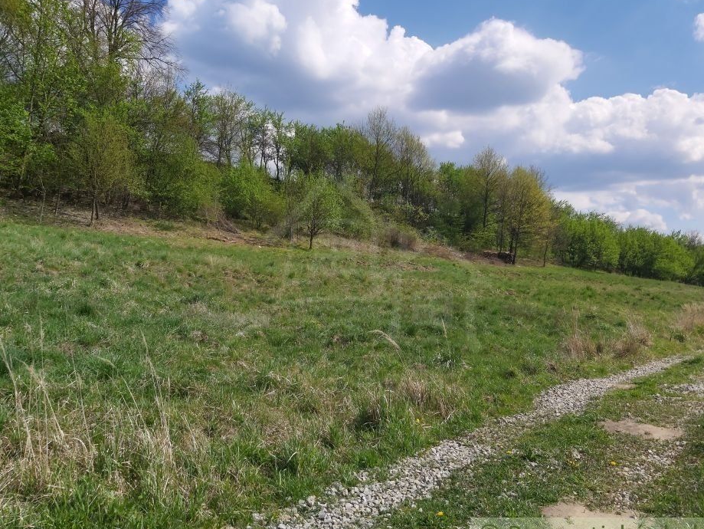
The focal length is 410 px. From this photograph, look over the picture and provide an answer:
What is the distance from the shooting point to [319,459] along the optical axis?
219 inches

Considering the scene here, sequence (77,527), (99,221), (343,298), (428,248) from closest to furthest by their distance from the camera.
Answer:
(77,527) → (343,298) → (99,221) → (428,248)

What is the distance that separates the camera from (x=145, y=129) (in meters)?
36.1

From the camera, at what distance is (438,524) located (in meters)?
4.48

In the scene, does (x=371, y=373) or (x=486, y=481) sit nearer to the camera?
(x=486, y=481)

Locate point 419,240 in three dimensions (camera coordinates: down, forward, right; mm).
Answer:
(-2768, 46604, 7687)

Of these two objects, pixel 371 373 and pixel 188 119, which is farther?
pixel 188 119

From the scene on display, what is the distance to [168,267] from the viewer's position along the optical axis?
1732 cm

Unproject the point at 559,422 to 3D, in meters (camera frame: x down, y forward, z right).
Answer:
(2.92, 7.57, 3.86)

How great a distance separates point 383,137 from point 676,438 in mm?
54819

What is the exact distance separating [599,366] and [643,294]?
23.4 metres

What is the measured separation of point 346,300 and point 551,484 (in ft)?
39.4

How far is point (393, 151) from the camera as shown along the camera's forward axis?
192 feet

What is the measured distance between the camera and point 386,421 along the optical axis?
6848mm

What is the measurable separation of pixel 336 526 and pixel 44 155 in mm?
31877

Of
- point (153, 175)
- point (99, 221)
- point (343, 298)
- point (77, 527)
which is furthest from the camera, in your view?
point (153, 175)

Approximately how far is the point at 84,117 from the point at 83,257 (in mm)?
19662

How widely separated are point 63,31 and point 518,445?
35.2 m

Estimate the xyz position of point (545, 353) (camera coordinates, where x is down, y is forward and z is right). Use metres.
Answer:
(2.68, 12.25, 5.81)

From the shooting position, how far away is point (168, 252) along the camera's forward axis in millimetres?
20050

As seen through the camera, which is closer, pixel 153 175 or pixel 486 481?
pixel 486 481

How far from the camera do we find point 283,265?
71.4 feet

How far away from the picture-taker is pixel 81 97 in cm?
3242
